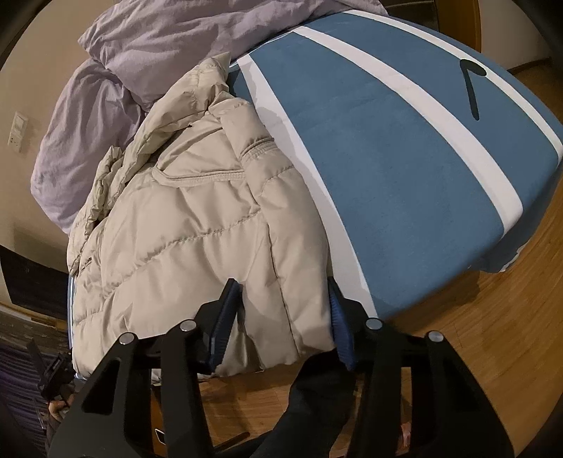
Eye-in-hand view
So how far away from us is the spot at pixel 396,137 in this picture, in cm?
Somewhere near 13 centimetres.

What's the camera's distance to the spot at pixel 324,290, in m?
Around 0.10 metres.

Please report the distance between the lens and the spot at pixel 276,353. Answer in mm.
About 92 millimetres from the camera.

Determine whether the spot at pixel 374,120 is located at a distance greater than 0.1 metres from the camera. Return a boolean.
true

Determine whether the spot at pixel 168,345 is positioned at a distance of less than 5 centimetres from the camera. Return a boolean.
false

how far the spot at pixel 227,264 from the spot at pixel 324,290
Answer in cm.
My estimate is 5 centimetres.

